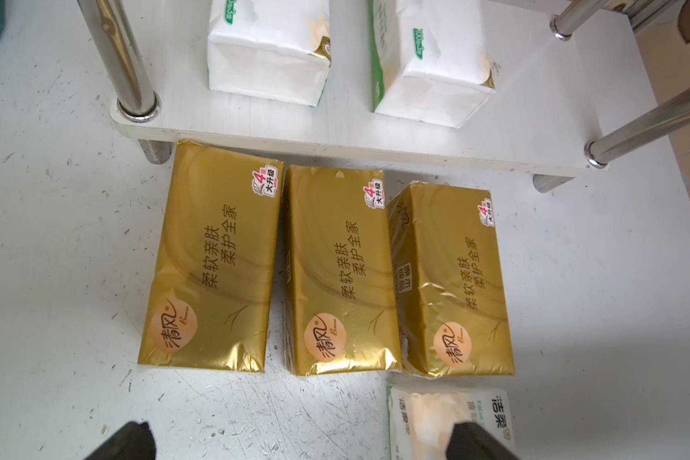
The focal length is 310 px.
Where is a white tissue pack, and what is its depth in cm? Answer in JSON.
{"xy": [267, 39], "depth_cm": 21.5}
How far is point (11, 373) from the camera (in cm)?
23.9
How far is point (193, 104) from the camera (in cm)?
25.2
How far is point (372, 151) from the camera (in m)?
0.282
